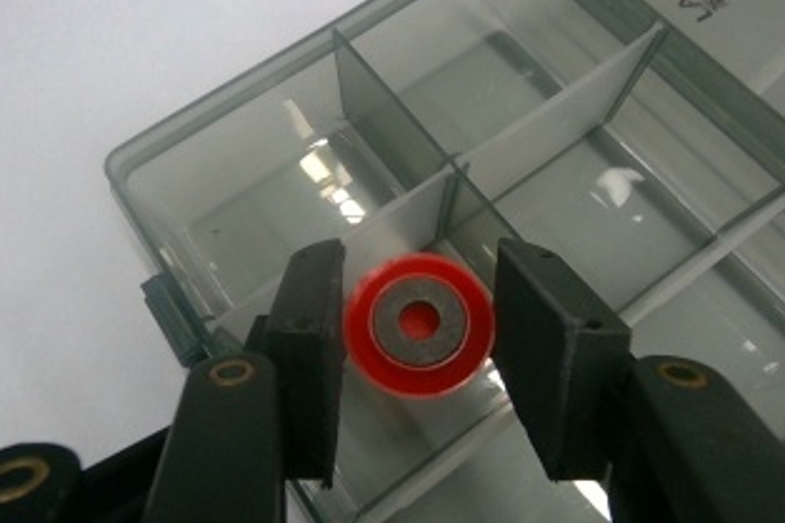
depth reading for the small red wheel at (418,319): 9.0 cm.
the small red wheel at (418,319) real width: 2.3 cm.
